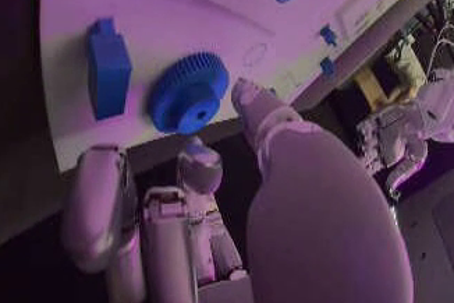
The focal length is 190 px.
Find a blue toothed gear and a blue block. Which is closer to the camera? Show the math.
Blue toothed gear: pixel (190, 92), depth ≈ 11.1 cm
Blue block: pixel (110, 67), depth ≈ 5.0 cm
Compare the depths: 5.0 < 11.1
Closer: blue block
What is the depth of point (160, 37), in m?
0.080
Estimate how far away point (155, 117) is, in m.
0.110
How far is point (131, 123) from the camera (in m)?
0.119
